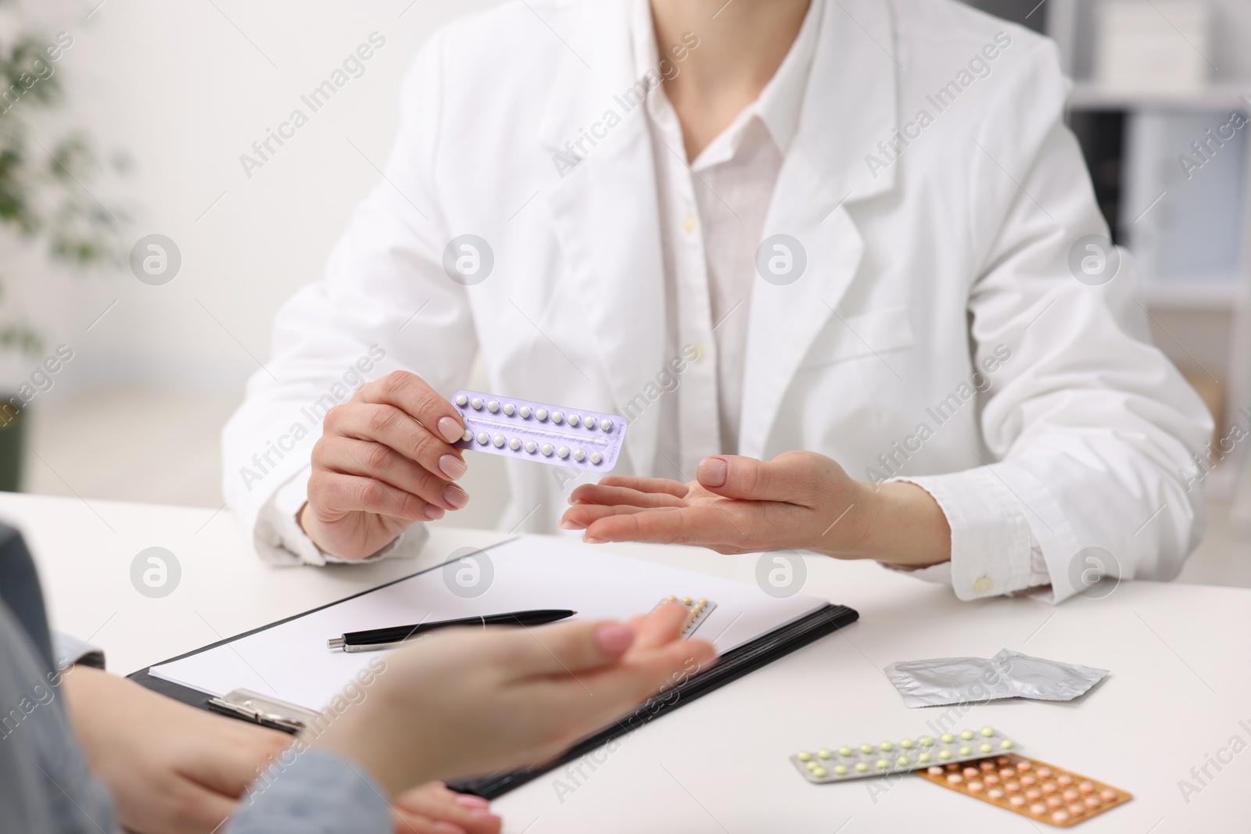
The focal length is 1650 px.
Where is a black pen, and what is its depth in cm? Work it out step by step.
Location: (418, 629)
Edge pixels: (328, 644), (575, 612)
Apparent span = √((575 - 328)² + (644 - 612)²) = 249 px
True span ≈ 12.3 cm
Depth = focal length × true span / apparent span = 1650 × 12.3 / 249 = 81.5 cm
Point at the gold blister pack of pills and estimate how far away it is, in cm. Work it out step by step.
Location: (1030, 788)
Edge pixels: (919, 771), (1132, 798)
Apparent span = √((1132 - 919)² + (798 - 771)²) = 215 px
True span ≈ 9.1 cm
Depth = focal length × true span / apparent span = 1650 × 9.1 / 215 = 69.8 cm
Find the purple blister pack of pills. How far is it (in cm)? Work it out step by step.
Location: (539, 431)
Edge pixels: (452, 402), (621, 445)
Apparent span = √((621 - 452)² + (445 - 402)²) = 174 px
True span ≈ 8.7 cm
Depth = focal length × true span / apparent span = 1650 × 8.7 / 174 = 82.5 cm
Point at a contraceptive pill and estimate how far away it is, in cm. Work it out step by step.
Location: (911, 757)
Edge pixels: (793, 762), (1009, 739)
Apparent span = √((1009 - 793)² + (762 - 739)²) = 217 px
True span ≈ 9.5 cm
Depth = focal length × true span / apparent span = 1650 × 9.5 / 217 = 72.2 cm
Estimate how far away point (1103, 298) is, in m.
1.035
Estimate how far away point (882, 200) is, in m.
1.093
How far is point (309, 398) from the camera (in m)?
1.063
